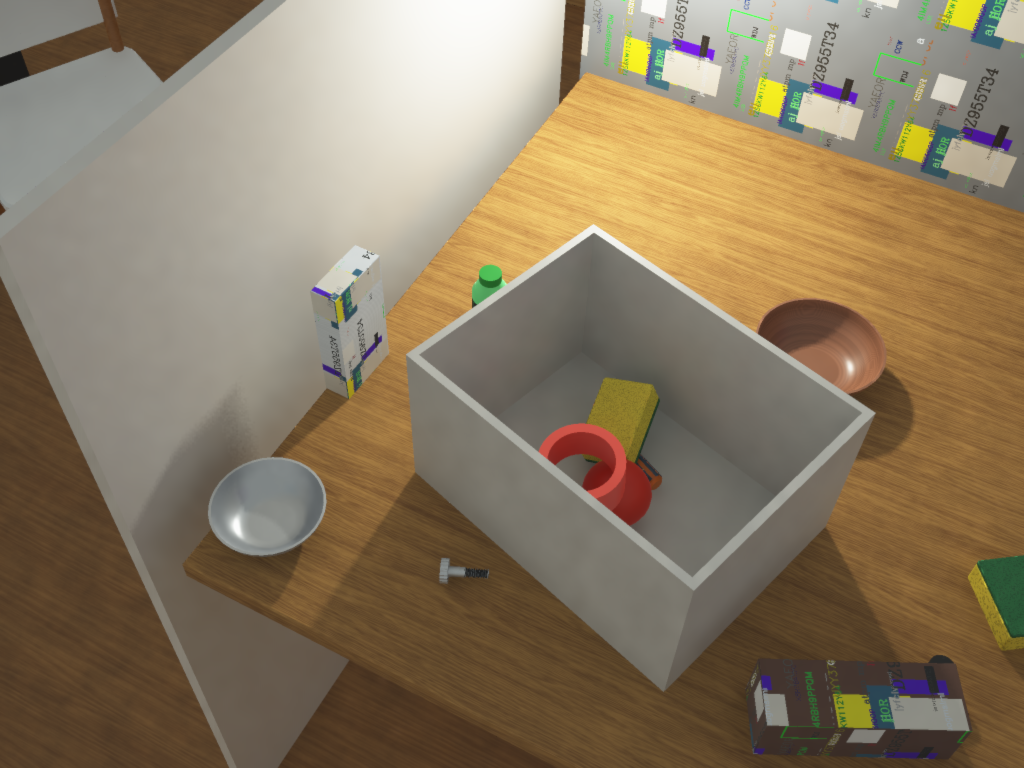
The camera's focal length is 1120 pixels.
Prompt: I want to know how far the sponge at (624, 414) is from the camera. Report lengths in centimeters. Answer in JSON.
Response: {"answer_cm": 135}

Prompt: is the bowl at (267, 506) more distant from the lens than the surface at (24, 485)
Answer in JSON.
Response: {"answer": false}

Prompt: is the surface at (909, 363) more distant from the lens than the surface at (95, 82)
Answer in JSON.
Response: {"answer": false}

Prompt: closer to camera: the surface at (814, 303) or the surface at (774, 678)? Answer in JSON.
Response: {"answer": "surface at (774, 678)"}

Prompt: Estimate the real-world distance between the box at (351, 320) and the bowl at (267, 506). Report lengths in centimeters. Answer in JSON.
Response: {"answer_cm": 24}

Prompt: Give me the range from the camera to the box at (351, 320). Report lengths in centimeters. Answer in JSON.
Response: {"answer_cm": 136}

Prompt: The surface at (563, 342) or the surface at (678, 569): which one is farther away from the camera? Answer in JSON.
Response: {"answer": "surface at (563, 342)"}

